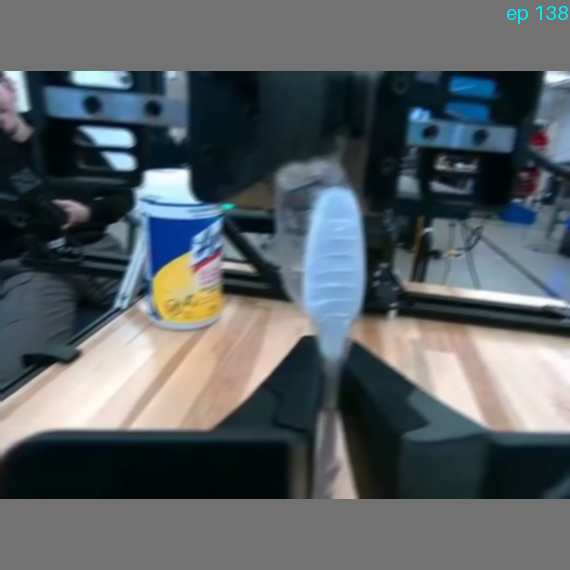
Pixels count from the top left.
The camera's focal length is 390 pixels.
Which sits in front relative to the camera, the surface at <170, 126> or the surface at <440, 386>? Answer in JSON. {"result": "surface at <170, 126>"}
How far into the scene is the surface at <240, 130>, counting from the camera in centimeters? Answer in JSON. {"result_cm": 12.6}
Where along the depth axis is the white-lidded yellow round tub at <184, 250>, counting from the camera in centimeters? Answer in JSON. {"result_cm": 50.3}
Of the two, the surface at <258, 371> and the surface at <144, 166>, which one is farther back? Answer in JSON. {"result": "surface at <258, 371>"}
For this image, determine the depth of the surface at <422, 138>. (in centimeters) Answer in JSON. {"result_cm": 14.4}
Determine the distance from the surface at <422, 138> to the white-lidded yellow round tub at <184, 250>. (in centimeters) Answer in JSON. {"result_cm": 40.3}
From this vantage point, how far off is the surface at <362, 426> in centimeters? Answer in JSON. {"result_cm": 7.9}
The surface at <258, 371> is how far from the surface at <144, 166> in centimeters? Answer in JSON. {"result_cm": 35.3}
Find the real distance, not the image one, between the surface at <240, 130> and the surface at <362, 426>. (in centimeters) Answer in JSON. {"result_cm": 9.7}
